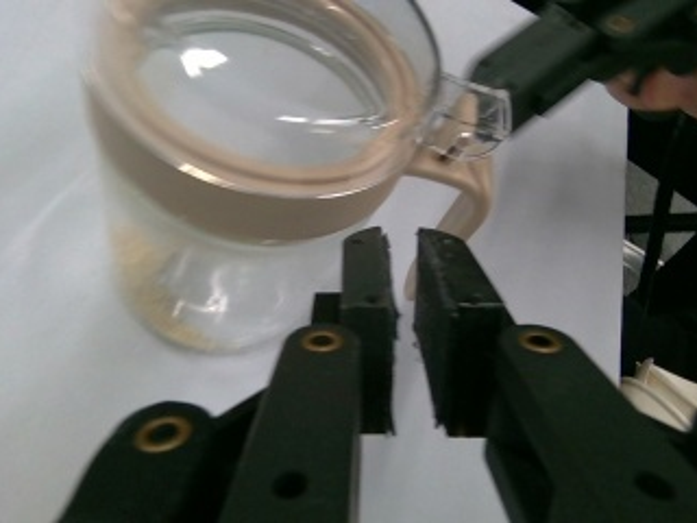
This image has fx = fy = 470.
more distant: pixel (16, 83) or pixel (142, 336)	Pixel (16, 83).
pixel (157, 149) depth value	89 mm.
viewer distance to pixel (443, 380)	81 mm.
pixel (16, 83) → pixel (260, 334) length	147 mm.
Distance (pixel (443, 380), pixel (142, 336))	121 mm.
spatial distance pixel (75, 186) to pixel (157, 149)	117 mm.
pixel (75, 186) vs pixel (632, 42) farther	Pixel (75, 186).
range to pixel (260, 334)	178 mm.
